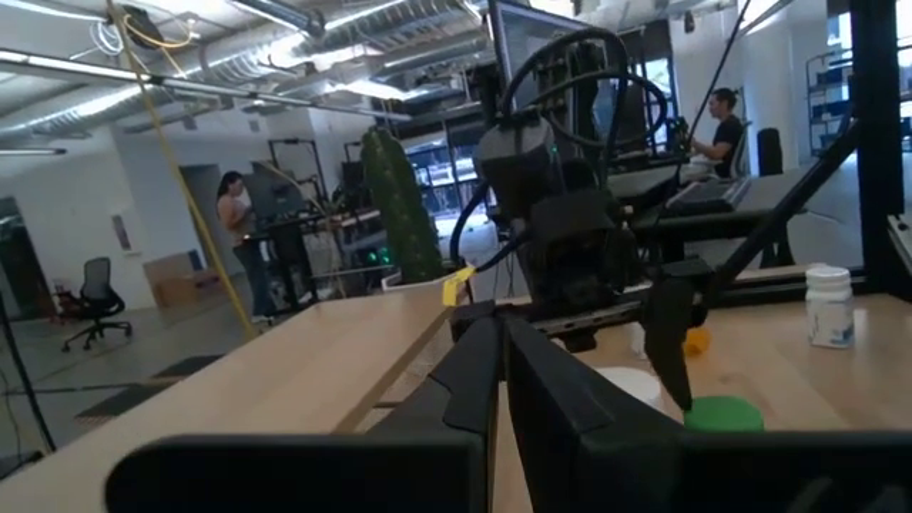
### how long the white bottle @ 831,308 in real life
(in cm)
9.0

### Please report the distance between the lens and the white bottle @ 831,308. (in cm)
50.0

